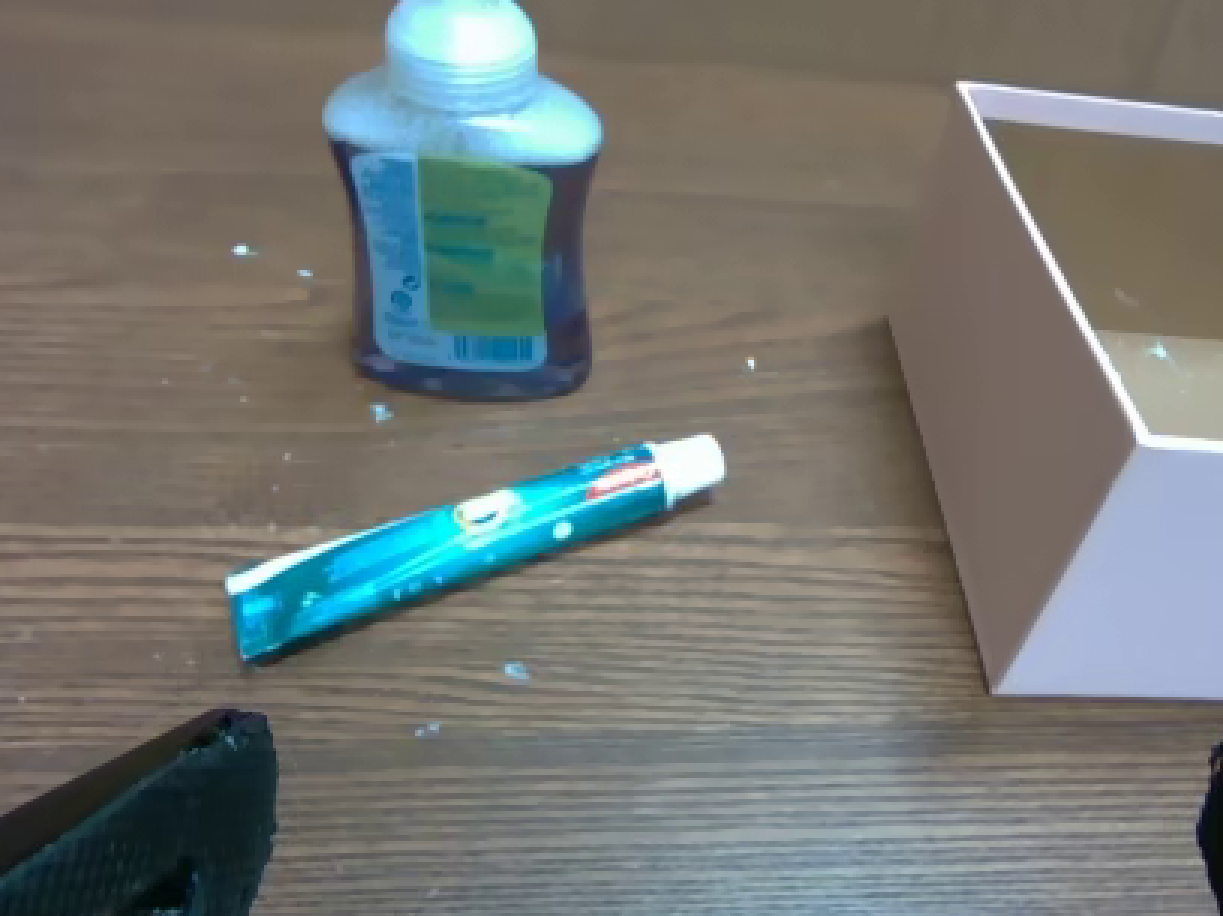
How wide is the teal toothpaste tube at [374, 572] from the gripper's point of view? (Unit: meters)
0.022 metres
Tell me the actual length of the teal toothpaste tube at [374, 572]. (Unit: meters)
0.146 metres
